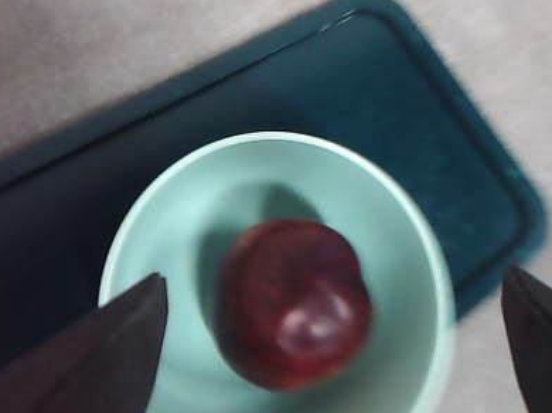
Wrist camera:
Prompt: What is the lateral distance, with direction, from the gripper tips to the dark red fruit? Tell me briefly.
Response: 16 millimetres left, roughly.

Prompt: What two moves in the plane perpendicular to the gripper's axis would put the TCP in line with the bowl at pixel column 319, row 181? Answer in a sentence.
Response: Move 9 millimetres left and 44 millimetres down.

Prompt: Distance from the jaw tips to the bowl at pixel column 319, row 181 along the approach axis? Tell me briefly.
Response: Approx. 144 millimetres.

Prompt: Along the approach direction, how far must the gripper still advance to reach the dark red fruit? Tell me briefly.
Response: About 79 millimetres.

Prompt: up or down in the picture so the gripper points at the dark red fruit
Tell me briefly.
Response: Needs to go down.

